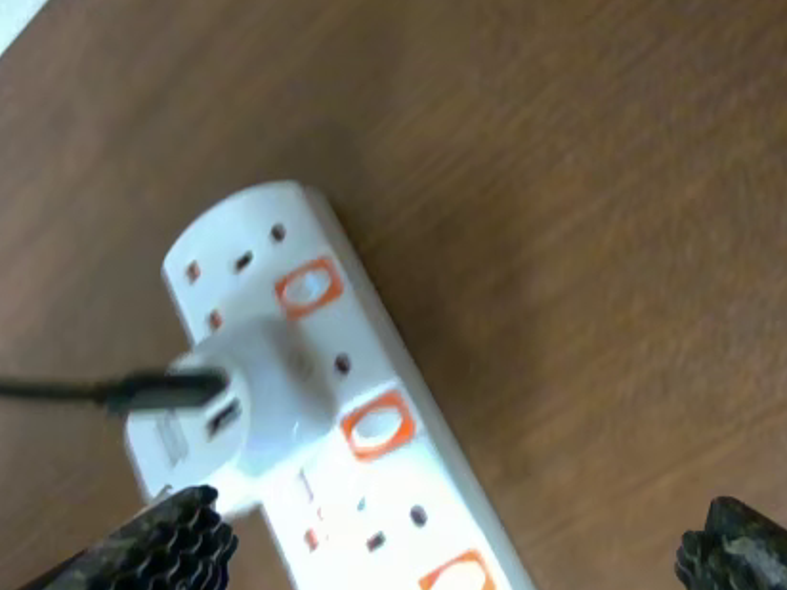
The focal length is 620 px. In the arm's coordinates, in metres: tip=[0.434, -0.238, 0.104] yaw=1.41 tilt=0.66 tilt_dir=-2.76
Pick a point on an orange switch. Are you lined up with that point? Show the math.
Orange switch: at (377, 422)
Going straight down, the gripper lands at: (595, 447)
Offset right in the image ≈ -0.065 m
Offset up in the image ≈ 0.007 m
Image right, in the arm's axes = (cos(yaw), sin(yaw)) = (cos(1.41), sin(1.41)) = (0.160, 0.987)
Image up, in the arm's axes = (-sin(yaw), cos(yaw)) = (-0.987, 0.160)
Move = offset right · image right + offset up · image up = -0.065 · (0.160, 0.987) + 0.007 · (-0.987, 0.160) = (-0.017, -0.063) m
New position = tip + move = (0.434, -0.238) + (-0.017, -0.063) = (0.417, -0.301) m
Distance to move = √((-0.017)² + (-0.063)²) = 0.065 m
Lined up (within 0.02 m)? 0.065 ≥ 0.02, so no
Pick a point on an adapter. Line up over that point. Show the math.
Adapter: at (251, 392)
Going straight down, the gripper lands at: (595, 447)
Offset right in the image ≈ -0.088 m
Offset up in the image ≈ 0.016 m
Image right, in the arm's axes = (cos(yaw), sin(yaw)) = (cos(1.41), sin(1.41)) = (0.160, 0.987)
Image up, in the arm's axes = (-sin(yaw), cos(yaw)) = (-0.987, 0.160)
Move = offset right · image right + offset up · image up = -0.088 · (0.160, 0.987) + 0.016 · (-0.987, 0.160) = (-0.030, -0.084) m
New position = tip + move = (0.434, -0.238) + (-0.030, -0.084) = (0.404, -0.322) m
Distance to move = √((-0.030)² + (-0.084)²) = 0.089 m
Lined up to begin with (within 0.02 m)? 0.089 ≥ 0.02, so no
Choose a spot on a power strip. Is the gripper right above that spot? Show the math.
Power strip: at (264, 241)
Going straight down, the gripper lands at: (595, 447)
Offset right in the image ≈ -0.114 m
Offset up in the image ≈ 0.070 m
Image right, in the arm's axes = (cos(yaw), sin(yaw)) = (cos(1.41), sin(1.41)) = (0.160, 0.987)
Image up, in the arm's axes = (-sin(yaw), cos(yaw)) = (-0.987, 0.160)
Move = offset right · image right + offset up · image up = -0.114 · (0.160, 0.987) + 0.070 · (-0.987, 0.160) = (-0.087, -0.101) m
New position = tip + move = (0.434, -0.238) + (-0.087, -0.101) = (0.347, -0.339) m
Distance to move = √((-0.087)² + (-0.101)²) = 0.133 m
Lined up (within 0.02 m)? 0.133 ≥ 0.02, so no
